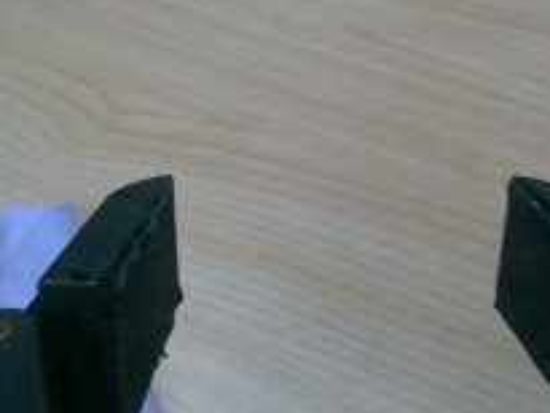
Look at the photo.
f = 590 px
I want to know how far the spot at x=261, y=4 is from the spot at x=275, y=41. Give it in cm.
approx 3.6cm
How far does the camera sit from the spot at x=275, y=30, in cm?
That's 30.5cm.
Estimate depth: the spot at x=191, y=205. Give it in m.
Around 0.234m.
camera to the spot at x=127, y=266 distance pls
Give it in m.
About 0.075m.
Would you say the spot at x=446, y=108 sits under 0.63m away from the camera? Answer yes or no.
yes
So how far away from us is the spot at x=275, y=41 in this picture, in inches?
Maybe 11.8in.
